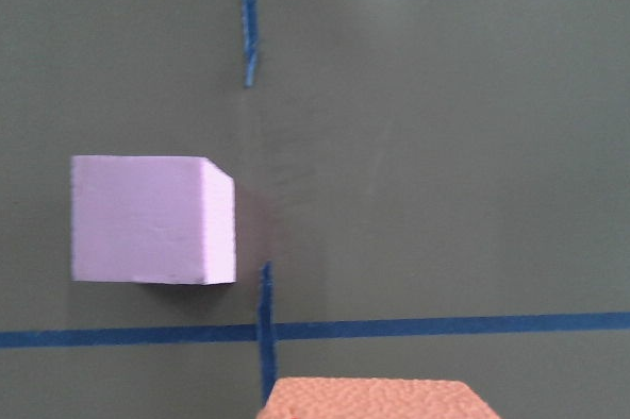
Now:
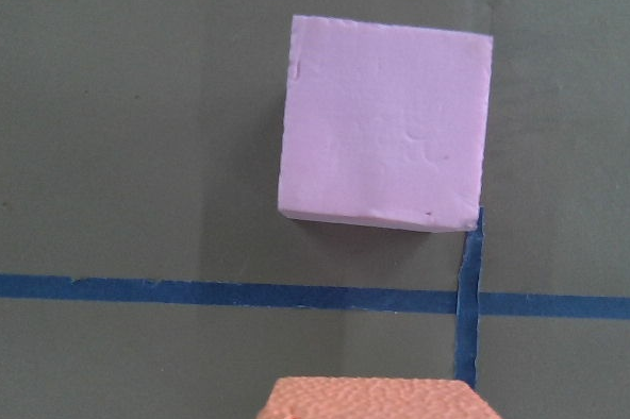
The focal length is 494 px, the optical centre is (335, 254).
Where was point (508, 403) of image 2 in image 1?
[443, 349]
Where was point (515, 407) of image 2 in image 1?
[449, 352]
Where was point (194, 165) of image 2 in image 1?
hidden
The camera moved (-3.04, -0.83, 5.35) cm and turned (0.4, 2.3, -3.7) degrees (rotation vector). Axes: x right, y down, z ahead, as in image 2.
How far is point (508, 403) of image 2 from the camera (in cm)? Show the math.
Same point in image 1: (443, 349)
Lens distortion: small
Without the rotation = (443, 349) rotated by (-0.4, -2.3, 3.7) degrees = (416, 358)
Shift in x = 416 - 508 = -92 px
Pixels from centre = 416 - 335 = 81 px
Depth = (focal length × move right - pixels from centre × move ahead) / shift = (494 × (-3.04) - 81 × 5.35) / (-92) = (-1501.76 - 433.35) / (-92) = -1935.11 / (-92) = 21.0 cm
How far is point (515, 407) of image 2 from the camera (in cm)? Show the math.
Same point in image 1: (449, 352)
Lens distortion: small
Without the rotation = (449, 352) rotated by (-0.4, -2.3, 3.7) degrees = (422, 361)
Shift in x = 422 - 515 = -93 px
Pixels from centre = 422 - 335 = 87 px
Depth = (focal length × move right - pixels from centre × move ahead) / shift = (494 × (-3.04) - 87 × 5.35) / (-93) = (-1501.76 - 465.45) / (-93) = -1967.21 / (-93) = 21.2 cm
